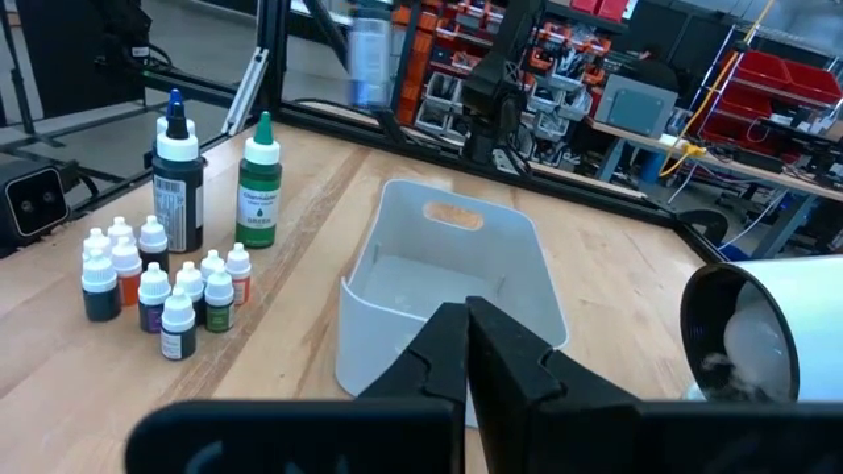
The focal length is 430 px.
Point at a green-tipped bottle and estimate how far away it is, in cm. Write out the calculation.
Position in the image: (258, 191)
Edges: (255, 248), (264, 112)
Size in the image = √((264 - 255)² + (248 - 112)²) = 136 px
Real size ≈ 12.0 cm
Distance = focal length × real size / size in the image = 430 × 12.0 / 136 = 37.9 cm
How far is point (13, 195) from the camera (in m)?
0.295
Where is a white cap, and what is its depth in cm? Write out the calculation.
Position in the image: (98, 269)
Edges: (99, 249), (99, 292)
Size in the image = 292 - 249 = 43 px
Real size ≈ 2.7 cm
Distance = focal length × real size / size in the image = 430 × 2.7 / 43 = 27.0 cm
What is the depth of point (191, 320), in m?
0.259
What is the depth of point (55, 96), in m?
2.282
